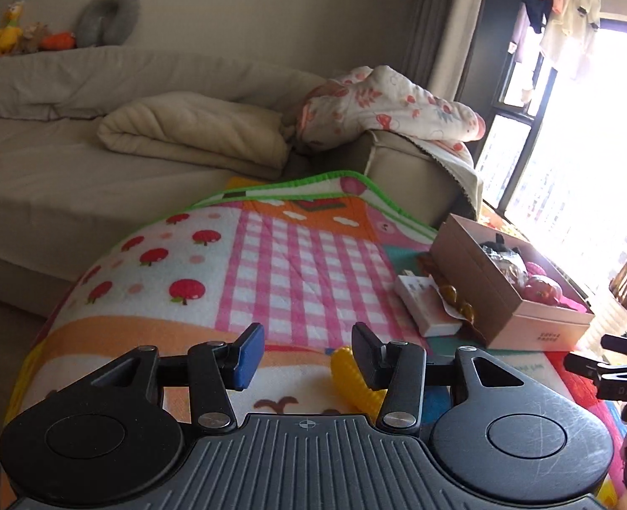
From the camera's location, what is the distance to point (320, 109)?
1.910ft

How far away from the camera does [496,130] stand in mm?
2660

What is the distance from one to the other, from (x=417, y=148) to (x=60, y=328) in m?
0.56

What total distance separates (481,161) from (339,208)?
3.14 metres

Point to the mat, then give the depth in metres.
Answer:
[263,252], 0.317 metres

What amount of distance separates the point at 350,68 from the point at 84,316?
1.27m

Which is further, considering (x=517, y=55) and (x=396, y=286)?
(x=517, y=55)

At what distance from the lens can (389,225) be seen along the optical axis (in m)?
0.48

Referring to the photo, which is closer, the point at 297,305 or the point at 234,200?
the point at 297,305

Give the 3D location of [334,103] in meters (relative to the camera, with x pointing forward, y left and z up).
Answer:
(0.571, -0.042, 0.299)

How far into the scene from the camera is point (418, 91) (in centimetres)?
56.3

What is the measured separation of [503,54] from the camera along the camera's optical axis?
2.785ft

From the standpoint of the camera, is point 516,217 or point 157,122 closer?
point 157,122

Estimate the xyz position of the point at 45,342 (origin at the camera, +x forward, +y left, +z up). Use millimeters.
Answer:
(187, 228, -75)

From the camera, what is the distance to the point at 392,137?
51.5 cm

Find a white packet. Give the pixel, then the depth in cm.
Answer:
(427, 307), 29.3 cm

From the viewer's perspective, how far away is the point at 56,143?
578 millimetres

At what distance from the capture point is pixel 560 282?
37.0 cm

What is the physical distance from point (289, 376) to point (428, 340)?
5.76 inches
